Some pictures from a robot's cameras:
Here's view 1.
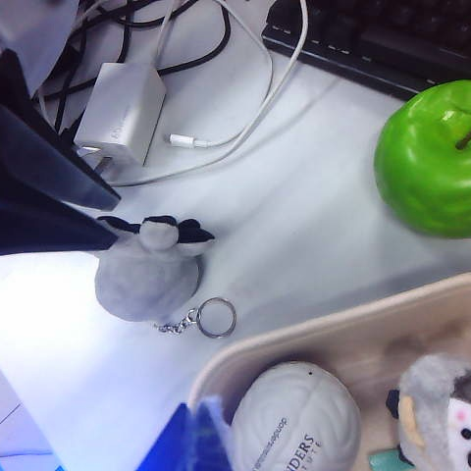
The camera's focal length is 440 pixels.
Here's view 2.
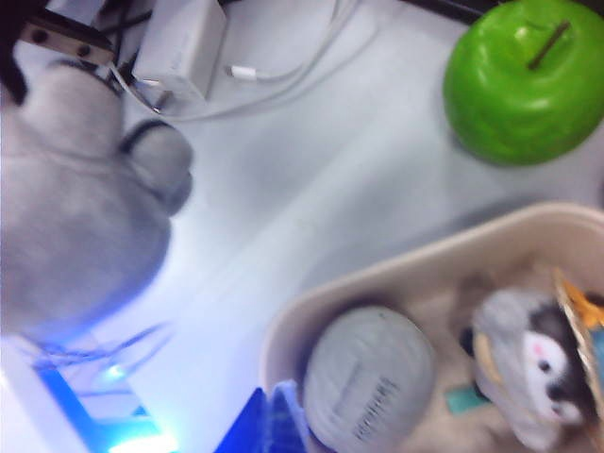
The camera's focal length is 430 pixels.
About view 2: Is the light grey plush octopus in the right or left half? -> Left.
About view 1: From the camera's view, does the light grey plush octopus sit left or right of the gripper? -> Left.
